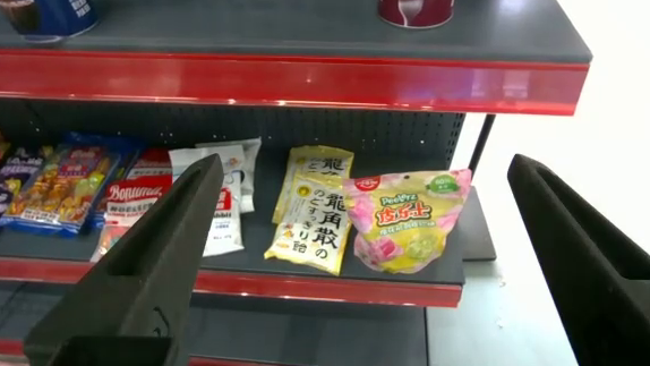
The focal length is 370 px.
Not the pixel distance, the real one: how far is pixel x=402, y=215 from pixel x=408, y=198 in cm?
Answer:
3.2 centimeters
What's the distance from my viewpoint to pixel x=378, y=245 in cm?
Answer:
57.4 centimeters
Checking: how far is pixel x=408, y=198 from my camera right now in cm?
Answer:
52.8 centimeters
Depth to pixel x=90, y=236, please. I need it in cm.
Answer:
70.0 centimeters
